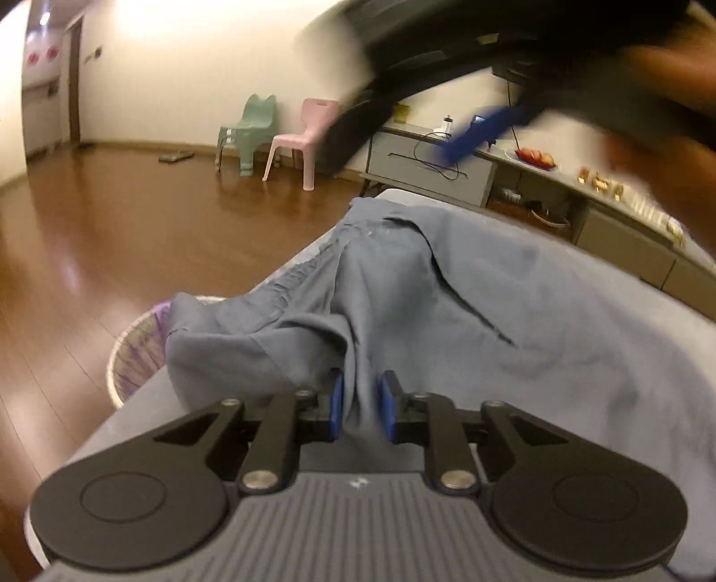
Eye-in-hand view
Is the point at (569, 182) nearer to the camera than the point at (256, 48), or the other way round?
A: the point at (569, 182) B: the point at (256, 48)
A
distance camera the point at (111, 126)
A: 16.7 ft B: 2.1 ft C: 8.4 ft D: 4.2 ft
C
Range to the point at (185, 124)?
A: 15.8 ft B: 7.2 ft
B
Please identify which of the point at (483, 155) and the point at (236, 64) is nearest the camera.
A: the point at (236, 64) B: the point at (483, 155)
B
